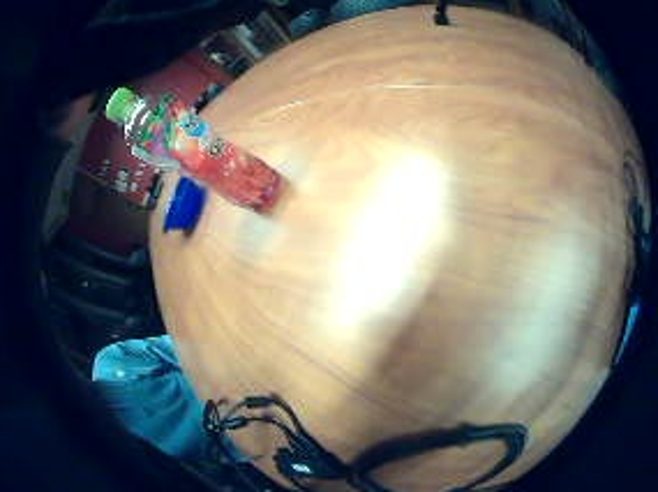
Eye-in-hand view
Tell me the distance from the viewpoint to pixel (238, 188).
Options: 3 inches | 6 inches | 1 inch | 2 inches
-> 6 inches
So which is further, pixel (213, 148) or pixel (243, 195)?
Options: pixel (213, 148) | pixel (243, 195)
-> pixel (243, 195)
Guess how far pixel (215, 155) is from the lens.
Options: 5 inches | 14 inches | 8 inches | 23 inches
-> 5 inches
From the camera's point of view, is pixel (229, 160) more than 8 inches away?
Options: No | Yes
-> No
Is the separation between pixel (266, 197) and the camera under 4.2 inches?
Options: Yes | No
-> No
